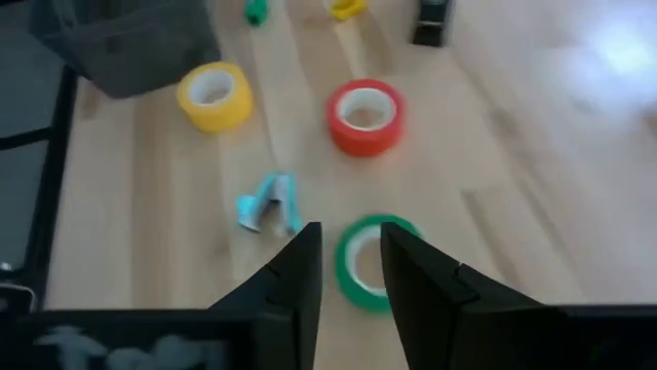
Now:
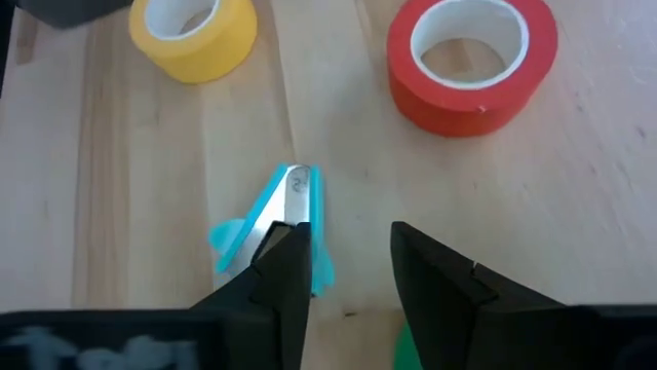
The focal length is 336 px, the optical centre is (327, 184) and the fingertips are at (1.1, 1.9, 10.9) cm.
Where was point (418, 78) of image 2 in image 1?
[342, 126]
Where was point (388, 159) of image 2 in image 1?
[330, 169]
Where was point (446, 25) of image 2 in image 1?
[356, 102]
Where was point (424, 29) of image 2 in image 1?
[345, 103]
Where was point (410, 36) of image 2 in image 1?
[337, 106]
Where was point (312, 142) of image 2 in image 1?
[288, 161]
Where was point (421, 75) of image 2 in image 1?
[343, 124]
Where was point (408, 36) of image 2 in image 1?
[336, 106]
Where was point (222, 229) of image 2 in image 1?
[241, 201]
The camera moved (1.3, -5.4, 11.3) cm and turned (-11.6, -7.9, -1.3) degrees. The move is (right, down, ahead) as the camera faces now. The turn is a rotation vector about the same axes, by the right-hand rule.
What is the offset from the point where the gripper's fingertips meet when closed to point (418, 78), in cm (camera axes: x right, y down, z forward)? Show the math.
Same point in image 1: (342, 126)
Lens distortion: small
With the camera's turn undone = (342, 126) rotated by (11.6, 7.9, 1.3) degrees = (394, 52)
Shift in y = 52 - 78 = -26 px
Pixels from centre = 52 - 184 = -132 px
Depth = (focal length * move down - pixels from centre * move ahead) / shift = (336 * (-5.4) - (-132) * 11.3) / (-26) = (-1814.4 - (-1491.6)) / (-26) = -322.8 / (-26) = 12.4 cm
Right of the camera = (x - centre x) * depth / focal length = (418 - 327) * 12.4 / 336 = 3.4 cm
Down from the camera = (y - centre y) * depth / focal length = (78 - 184) * 12.4 / 336 = -3.9 cm
Offset = (right, down, depth) - fingertips = (3.4, -3.9, 12.4) - (1.1, 1.9, 10.9) = (2.3, -5.8, 1.5) cm
Is that point where the fingertips would close? no
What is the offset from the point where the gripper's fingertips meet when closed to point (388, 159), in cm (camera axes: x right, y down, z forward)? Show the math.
Same point in image 1: (330, 169)
Lens distortion: small
With the camera's turn undone = (330, 169) rotated by (11.6, 7.9, 1.3) degrees = (379, 99)
Shift in y = 99 - 159 = -60 px
Pixels from centre = 99 - 184 = -85 px
Depth = (focal length * move down - pixels from centre * move ahead) / shift = (336 * (-5.4) - (-85) * 11.3) / (-60) = (-1814.4 - (-960.5)) / (-60) = -853.9 / (-60) = 14.2 cm
Right of the camera = (x - centre x) * depth / focal length = (388 - 327) * 14.2 / 336 = 2.6 cm
Down from the camera = (y - centre y) * depth / focal length = (159 - 184) * 14.2 / 336 = -1.1 cm
Offset = (right, down, depth) - fingertips = (2.6, -1.1, 14.2) - (1.1, 1.9, 10.9) = (1.5, -3.0, 3.3) cm
Is that point where the fingertips would close? no
